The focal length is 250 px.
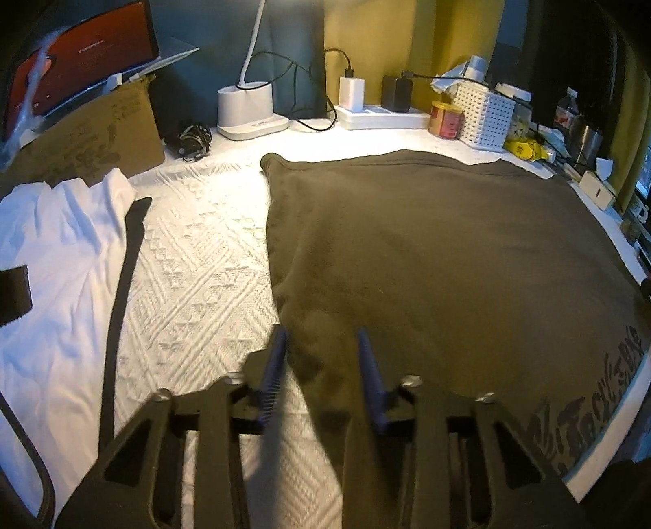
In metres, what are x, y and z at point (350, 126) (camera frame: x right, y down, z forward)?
(0.041, -0.224, 0.344)

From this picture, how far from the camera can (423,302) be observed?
14.1 cm

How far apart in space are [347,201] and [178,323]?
15.4cm

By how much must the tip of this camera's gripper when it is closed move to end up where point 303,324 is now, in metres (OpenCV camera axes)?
(-0.010, -0.006, -0.001)

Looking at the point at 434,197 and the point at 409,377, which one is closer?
the point at 409,377

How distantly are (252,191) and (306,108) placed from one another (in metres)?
0.263

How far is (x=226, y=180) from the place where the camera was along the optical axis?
0.771 ft

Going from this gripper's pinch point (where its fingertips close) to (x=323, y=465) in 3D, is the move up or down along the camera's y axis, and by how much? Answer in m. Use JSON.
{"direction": "down", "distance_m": 0.057}

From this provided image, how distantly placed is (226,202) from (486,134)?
1.423 ft

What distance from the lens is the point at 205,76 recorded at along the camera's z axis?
0.896ft

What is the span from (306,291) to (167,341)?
9.2cm

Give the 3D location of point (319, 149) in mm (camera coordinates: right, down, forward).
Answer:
(-6, -152, 291)

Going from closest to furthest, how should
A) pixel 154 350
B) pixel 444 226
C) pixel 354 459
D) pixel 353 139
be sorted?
1. pixel 354 459
2. pixel 154 350
3. pixel 444 226
4. pixel 353 139

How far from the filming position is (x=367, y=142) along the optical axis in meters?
0.318

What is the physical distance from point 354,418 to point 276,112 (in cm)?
44.8

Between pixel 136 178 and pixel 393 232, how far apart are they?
0.300 m

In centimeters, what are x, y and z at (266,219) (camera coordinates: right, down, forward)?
(-4.5, -3.9, 19.0)

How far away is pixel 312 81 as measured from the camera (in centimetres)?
33.9

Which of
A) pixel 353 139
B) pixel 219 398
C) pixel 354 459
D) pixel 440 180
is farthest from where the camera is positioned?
pixel 353 139

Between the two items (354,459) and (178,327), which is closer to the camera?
(354,459)

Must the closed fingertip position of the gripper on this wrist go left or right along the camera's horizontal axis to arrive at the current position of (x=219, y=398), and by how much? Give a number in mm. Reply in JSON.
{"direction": "left", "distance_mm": 33}

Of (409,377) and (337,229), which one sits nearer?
(409,377)

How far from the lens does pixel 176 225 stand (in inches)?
7.47

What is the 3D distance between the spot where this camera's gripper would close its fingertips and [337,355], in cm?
1.6

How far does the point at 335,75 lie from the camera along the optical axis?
326 mm

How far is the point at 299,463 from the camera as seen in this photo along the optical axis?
0.091 metres

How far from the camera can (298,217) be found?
0.181 metres
